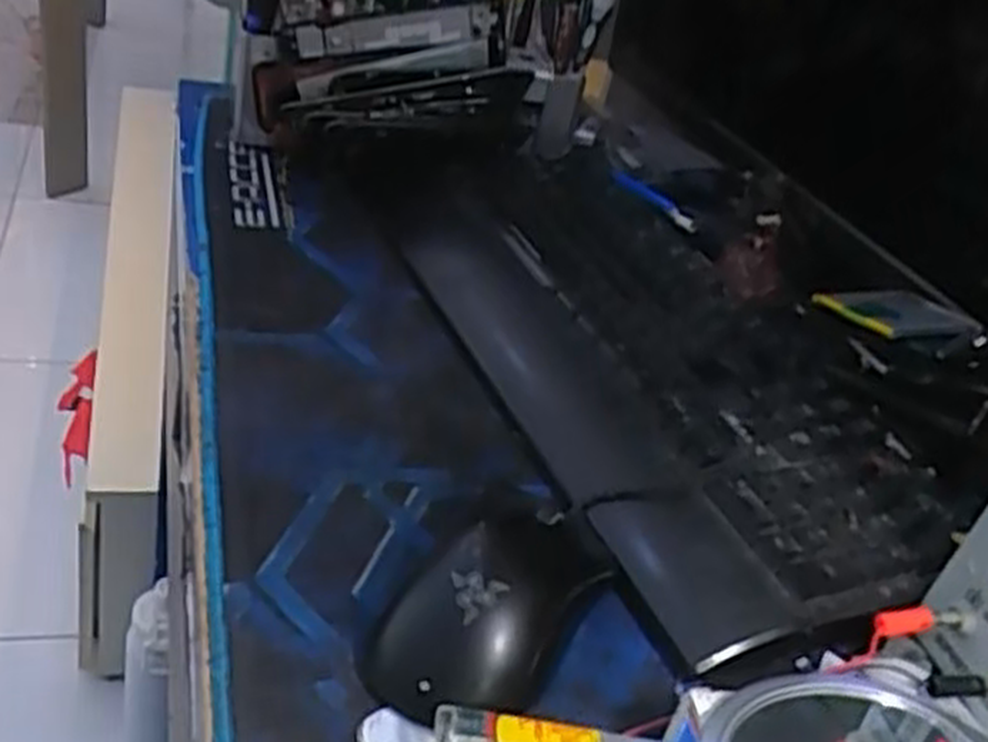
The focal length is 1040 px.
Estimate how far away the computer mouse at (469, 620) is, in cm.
41.4
